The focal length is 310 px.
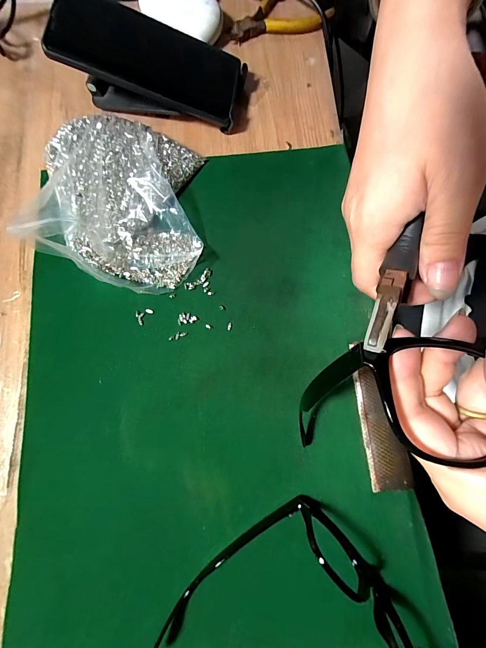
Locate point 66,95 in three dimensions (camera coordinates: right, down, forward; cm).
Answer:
(-19.4, -25.1, 33.2)

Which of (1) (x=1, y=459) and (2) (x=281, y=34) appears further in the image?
(2) (x=281, y=34)

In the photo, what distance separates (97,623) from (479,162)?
0.376 meters

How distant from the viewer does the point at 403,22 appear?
0.390 feet

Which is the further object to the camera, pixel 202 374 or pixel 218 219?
pixel 218 219

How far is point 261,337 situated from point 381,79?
194 millimetres

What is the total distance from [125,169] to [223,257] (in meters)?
0.119

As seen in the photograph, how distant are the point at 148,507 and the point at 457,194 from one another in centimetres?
29.6

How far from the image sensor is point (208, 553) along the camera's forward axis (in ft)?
0.825

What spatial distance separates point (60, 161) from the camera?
0.275 meters

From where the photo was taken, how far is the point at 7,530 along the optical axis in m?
0.259

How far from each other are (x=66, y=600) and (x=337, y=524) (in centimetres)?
21.6

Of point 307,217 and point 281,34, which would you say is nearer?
point 307,217

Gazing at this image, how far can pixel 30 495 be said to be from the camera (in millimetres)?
263

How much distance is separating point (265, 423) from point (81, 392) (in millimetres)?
162

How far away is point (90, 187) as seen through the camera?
28.1 cm

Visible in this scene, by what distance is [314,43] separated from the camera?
330 millimetres

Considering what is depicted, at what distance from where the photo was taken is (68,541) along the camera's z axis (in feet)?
0.845

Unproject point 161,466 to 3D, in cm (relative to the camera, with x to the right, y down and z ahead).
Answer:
(-6.7, 11.8, 26.2)

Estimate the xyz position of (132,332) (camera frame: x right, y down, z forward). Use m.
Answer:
(-0.100, 0.008, 0.281)

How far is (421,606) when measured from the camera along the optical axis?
23.1 centimetres
